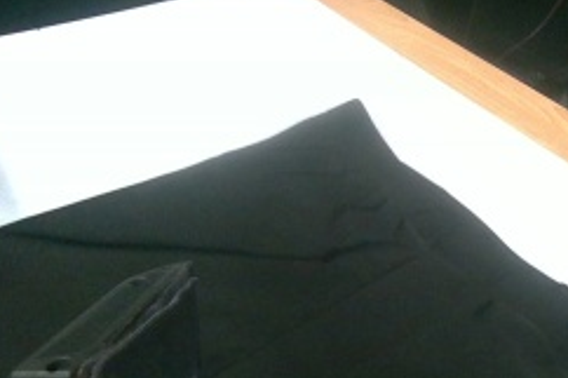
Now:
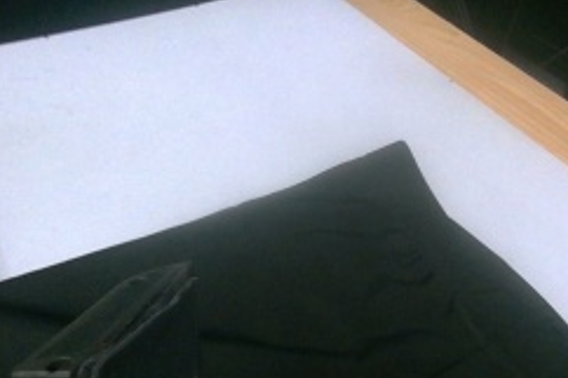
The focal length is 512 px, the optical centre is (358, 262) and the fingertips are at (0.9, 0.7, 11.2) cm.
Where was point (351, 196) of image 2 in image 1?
[315, 144]
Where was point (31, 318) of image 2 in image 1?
[53, 242]
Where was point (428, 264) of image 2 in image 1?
[382, 194]
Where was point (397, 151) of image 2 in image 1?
[353, 107]
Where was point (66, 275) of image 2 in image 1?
[82, 212]
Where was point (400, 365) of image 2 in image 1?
[359, 265]
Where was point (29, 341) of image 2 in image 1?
[54, 259]
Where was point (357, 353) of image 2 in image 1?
[324, 258]
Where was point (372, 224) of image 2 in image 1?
[333, 165]
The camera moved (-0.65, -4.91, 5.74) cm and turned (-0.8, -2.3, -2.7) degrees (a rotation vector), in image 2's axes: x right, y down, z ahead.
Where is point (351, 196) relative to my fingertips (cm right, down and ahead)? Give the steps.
Same point in image 1: (315, 144)
Lens distortion: small
With the camera's turn undone = (315, 144) rotated by (0.8, 2.3, 2.7) degrees = (341, 135)
Shift in y = 135 − 196 = -61 px
Pixels from centre = 135 − 262 = -127 px
Depth = (focal length × move down − pixels from centre × move ahead) ÷ shift = (512 × (-4.91) − (-127) × 5.74) ÷ (-61) = (-2513.92 − (-728.98)) ÷ (-61) = -1784.94 ÷ (-61) = 29.3 cm
Right of the camera = (x − centre x) × depth ÷ focal length = (351 − 358) × 29.3 ÷ 512 = -0.4 cm
Down from the camera = (y − centre y) × depth ÷ focal length = (196 − 262) × 29.3 ÷ 512 = -3.8 cm
From the fingertips = (right, down, depth) − fingertips = (-0.4, -3.8, 29.3) − (0.9, 0.7, 11.2) = (-1.3, -4.5, 18.1) cm
Between the fingers? no
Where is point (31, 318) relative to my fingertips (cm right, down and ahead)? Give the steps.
Same point in image 1: (53, 242)
Lens distortion: small
With the camera's turn undone = (53, 242) rotated by (0.8, 2.3, 2.7) degrees = (81, 222)
Shift in y = 222 − 318 = -96 px
Pixels from centre = 222 − 262 = -40 px
Depth = (focal length × move down − pixels from centre × move ahead) ÷ shift = (512 × (-4.91) − (-40) × 5.74) ÷ (-96) = (-2513.92 − (-229.6)) ÷ (-96) = -2284.32 ÷ (-96) = 23.8 cm
Right of the camera = (x − centre x) × depth ÷ focal length = (31 − 358) × 23.8 ÷ 512 = -15.2 cm
Down from the camera = (y − centre y) × depth ÷ focal length = (318 − 262) × 23.8 ÷ 512 = 2.6 cm
From the fingertips = (right, down, depth) − fingertips = (-15.2, 2.6, 23.8) − (0.9, 0.7, 11.2) = (-16.1, 1.9, 12.6) cm
Between the fingers? no
